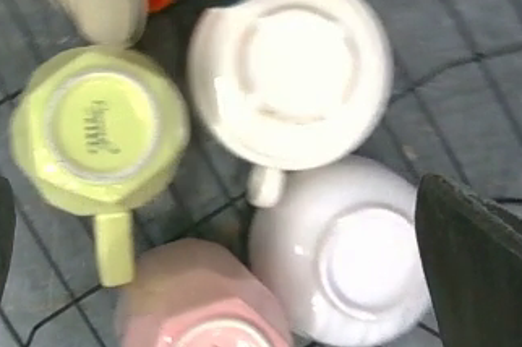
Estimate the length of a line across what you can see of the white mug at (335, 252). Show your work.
Real size ≈ 9.6 cm
Opposite edges: (325, 167), (347, 346)
Size in the image = √((347 - 325)² + (346 - 167)²) = 180 px
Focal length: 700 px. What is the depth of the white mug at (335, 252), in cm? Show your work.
Distance from the camera = focal length · real size / size in the image = 700 · 9.6 / 180 = 37.3 cm
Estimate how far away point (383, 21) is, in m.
0.450
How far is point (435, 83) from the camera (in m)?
0.455
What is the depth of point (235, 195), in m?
0.431
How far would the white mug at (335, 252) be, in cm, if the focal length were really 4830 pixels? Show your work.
Distance from the camera = focal length · real size / size in the image = 4830 · 9.6 / 180 = 257.6 cm
